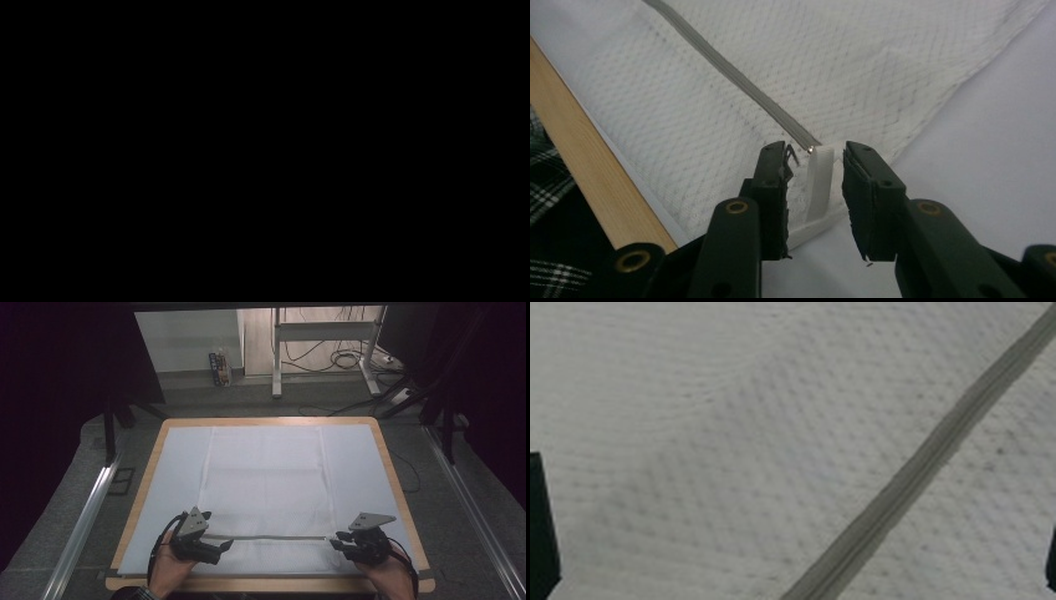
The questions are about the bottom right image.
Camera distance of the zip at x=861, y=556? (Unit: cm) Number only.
16.5

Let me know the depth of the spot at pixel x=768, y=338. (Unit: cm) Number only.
22.2

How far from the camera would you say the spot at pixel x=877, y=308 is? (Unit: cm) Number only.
23.4

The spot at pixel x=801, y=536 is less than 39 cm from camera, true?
yep

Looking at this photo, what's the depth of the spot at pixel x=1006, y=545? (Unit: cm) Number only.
16.9

